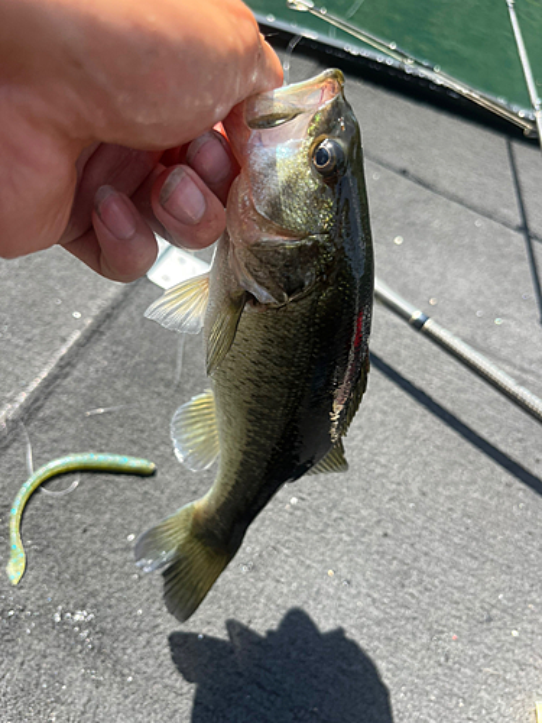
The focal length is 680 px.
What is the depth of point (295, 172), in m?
0.291
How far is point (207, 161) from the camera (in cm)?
29.0
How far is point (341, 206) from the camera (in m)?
0.296
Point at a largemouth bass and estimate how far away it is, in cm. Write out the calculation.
Position in the image: (271, 326)
Opposite edges: (188, 616), (331, 70)
Size in the image = √((331 - 188)² + (616 - 70)²) = 564 px
True size ≈ 26.0 cm
Distance = focal length × true size / size in the image = 680 × 26.0 / 564 = 31.3 cm
